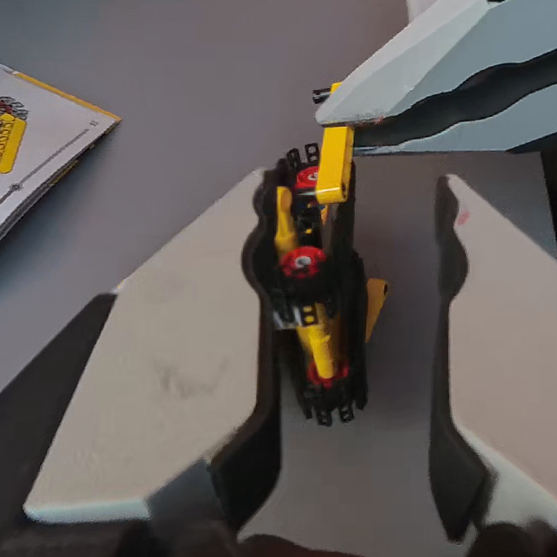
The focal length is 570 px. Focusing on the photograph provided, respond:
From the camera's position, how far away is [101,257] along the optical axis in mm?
231

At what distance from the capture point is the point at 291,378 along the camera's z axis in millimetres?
203

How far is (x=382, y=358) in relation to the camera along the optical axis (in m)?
0.24

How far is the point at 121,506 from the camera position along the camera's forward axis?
2.70 inches

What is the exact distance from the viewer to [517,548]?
0.06m

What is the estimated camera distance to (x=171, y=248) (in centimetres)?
10.7

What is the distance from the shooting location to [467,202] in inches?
4.40

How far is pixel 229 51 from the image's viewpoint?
1.039 ft

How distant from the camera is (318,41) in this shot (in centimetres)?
34.5
